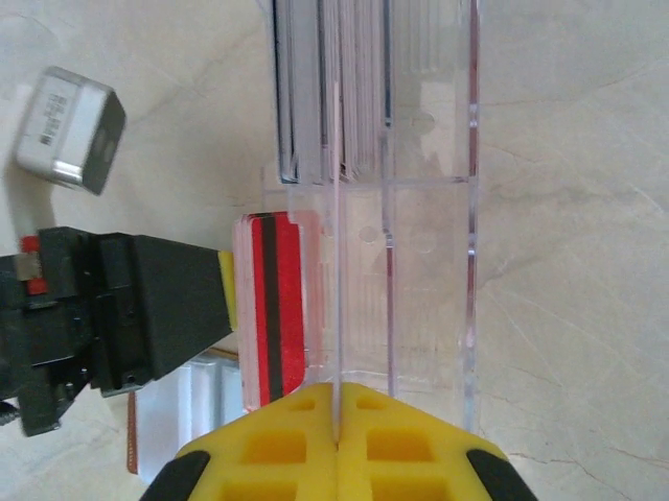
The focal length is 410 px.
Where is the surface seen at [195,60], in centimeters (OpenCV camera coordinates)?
(-7.6, -10.9, 23.1)

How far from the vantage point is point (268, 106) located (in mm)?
218

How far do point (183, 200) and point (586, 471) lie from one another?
0.250m

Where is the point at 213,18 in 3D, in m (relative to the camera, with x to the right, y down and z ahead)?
(-0.063, -0.128, 0.223)

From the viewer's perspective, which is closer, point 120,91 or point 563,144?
point 563,144

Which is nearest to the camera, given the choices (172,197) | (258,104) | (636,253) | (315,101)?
(315,101)

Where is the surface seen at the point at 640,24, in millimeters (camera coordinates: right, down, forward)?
(119, -87, 156)

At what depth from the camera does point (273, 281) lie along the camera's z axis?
17.9cm

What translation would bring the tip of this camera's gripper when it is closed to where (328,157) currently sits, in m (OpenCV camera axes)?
(-0.002, -0.065, 0.038)

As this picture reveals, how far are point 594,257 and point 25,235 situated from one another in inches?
8.81

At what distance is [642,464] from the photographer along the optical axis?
175 mm

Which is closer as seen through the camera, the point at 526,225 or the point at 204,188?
the point at 526,225

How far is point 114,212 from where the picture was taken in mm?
269

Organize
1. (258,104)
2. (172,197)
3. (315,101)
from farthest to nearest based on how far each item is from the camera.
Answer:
(172,197), (258,104), (315,101)

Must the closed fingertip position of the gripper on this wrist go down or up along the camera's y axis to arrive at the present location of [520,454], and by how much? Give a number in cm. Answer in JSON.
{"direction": "down", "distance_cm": 6.1}

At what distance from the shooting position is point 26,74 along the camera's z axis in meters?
0.282

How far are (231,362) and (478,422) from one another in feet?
0.457

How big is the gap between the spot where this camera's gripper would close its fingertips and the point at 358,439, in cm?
2.6

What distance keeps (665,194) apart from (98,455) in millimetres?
385

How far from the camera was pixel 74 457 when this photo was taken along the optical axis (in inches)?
12.62

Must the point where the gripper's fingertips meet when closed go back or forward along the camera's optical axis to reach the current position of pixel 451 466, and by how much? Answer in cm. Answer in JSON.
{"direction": "back", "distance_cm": 3.4}

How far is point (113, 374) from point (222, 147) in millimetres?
131

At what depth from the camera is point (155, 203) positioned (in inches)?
10.05

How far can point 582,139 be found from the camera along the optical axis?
0.549 ft

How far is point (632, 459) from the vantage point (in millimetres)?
176

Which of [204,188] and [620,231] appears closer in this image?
[620,231]

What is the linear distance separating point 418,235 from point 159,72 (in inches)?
7.06
